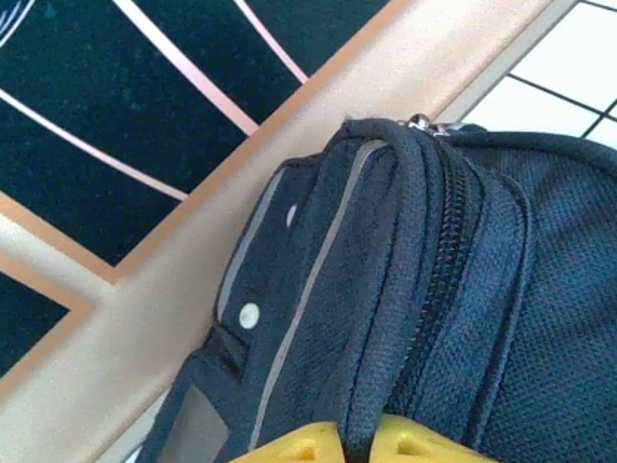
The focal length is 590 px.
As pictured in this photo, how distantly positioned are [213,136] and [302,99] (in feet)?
0.253

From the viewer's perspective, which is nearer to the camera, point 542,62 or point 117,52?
point 117,52

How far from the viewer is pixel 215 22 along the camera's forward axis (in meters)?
0.385

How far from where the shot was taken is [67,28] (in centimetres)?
33.7

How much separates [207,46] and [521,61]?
0.940 ft

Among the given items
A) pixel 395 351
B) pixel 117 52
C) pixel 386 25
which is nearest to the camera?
pixel 395 351

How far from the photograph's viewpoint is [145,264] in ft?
1.465

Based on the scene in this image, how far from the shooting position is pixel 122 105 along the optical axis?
378 mm

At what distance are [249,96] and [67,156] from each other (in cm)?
13.1

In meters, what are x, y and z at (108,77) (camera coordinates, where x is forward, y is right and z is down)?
(0.364, -0.122, -0.094)

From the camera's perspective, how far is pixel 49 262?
0.402 meters

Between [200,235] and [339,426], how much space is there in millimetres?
391

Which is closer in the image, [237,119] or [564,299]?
[564,299]

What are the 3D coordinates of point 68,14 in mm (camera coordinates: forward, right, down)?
(334, -134, -122)

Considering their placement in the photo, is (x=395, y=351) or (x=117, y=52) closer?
(x=395, y=351)

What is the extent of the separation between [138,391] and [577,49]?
18.78 inches

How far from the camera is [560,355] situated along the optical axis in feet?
0.342

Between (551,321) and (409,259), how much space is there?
31 mm

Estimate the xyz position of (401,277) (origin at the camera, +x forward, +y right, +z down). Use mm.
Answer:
(99, 16, 8)

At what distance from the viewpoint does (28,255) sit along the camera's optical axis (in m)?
0.391

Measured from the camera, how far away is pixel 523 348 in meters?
0.107

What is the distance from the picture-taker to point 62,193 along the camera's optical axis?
0.385 metres

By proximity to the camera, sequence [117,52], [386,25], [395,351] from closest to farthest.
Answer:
[395,351]
[117,52]
[386,25]
